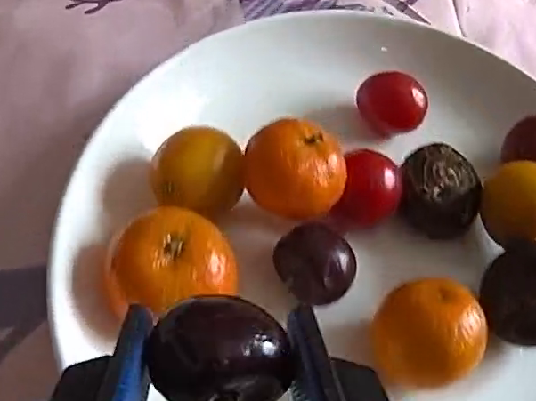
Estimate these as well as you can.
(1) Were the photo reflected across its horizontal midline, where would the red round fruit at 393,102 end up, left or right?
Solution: right
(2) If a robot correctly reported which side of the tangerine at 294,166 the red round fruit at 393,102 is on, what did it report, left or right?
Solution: right
